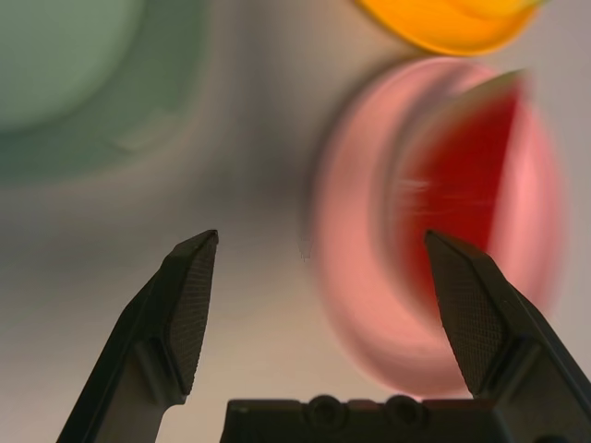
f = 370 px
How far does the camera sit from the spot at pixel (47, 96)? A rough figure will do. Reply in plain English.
The range from the camera to the spot at pixel (47, 96) is 153 millimetres.
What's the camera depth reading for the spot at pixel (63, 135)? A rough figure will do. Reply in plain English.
The z-distance from the camera to the spot at pixel (63, 135) is 157 millimetres.
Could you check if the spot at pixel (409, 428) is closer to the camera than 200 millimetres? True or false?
true
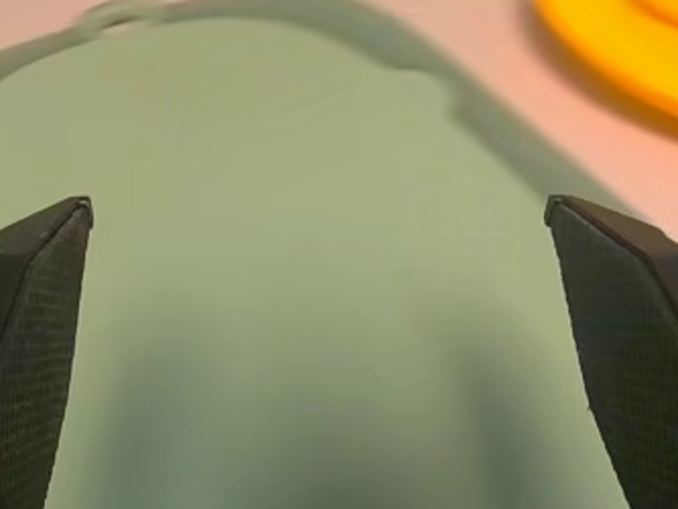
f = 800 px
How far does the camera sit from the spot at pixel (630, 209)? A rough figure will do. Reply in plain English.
The range from the camera to the spot at pixel (630, 209) is 260 millimetres.
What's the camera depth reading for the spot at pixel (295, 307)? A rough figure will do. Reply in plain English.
The z-distance from the camera to the spot at pixel (295, 307) is 230 millimetres.
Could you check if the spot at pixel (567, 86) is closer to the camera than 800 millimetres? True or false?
true
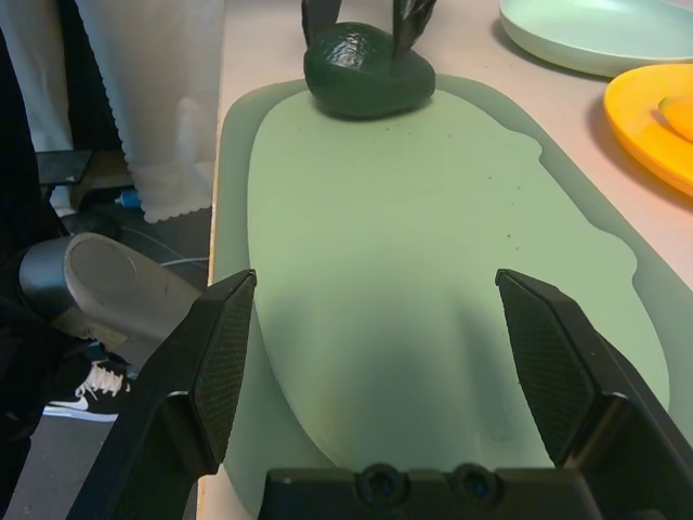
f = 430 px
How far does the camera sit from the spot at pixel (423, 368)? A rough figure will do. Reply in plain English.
The range from the camera to the spot at pixel (423, 368) is 177 millimetres.
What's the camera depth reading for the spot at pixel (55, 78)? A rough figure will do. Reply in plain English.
The z-distance from the camera to the spot at pixel (55, 78) is 1083 millimetres.
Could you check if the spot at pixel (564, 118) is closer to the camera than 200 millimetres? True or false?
false
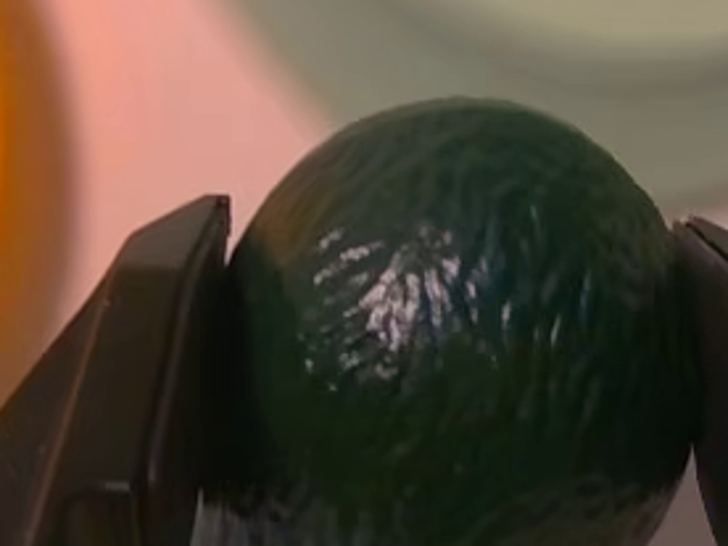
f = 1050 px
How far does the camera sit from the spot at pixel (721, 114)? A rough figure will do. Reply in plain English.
The range from the camera to the spot at pixel (721, 114) is 176 millimetres.
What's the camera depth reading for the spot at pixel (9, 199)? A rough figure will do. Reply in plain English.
The z-distance from the camera to the spot at pixel (9, 199) is 231 millimetres.
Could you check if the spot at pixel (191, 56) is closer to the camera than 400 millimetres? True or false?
true
